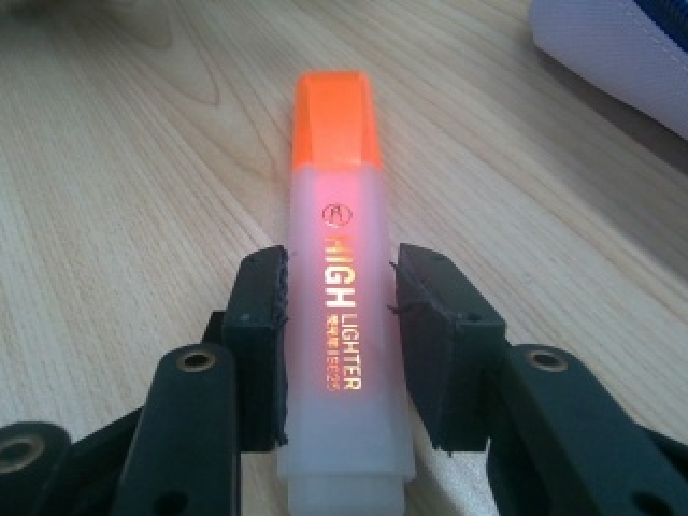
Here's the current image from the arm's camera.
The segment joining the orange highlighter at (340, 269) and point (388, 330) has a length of 0.8 in.
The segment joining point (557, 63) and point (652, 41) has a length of 2.0 in.
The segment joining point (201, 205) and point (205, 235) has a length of 0.4 in.
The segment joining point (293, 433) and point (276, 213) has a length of 2.6 in.
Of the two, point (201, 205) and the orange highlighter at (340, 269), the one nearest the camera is the orange highlighter at (340, 269).
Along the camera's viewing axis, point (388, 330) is 3.5 in out.
